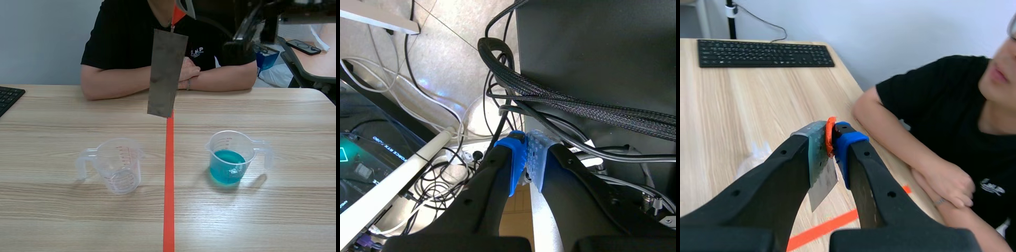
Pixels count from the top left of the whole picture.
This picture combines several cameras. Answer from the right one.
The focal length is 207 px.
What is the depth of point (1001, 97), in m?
0.371
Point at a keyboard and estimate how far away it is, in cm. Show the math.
Position in the image: (763, 52)
Edge pixels: (698, 53), (829, 53)
Apparent size = 829 − 698 = 131 px
Real size ≈ 40.2 cm
Distance from the camera = focal length × real size ÷ apparent size = 207 × 40.2 ÷ 131 = 63.5 cm
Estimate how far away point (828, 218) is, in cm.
41.0
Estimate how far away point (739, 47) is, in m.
0.632
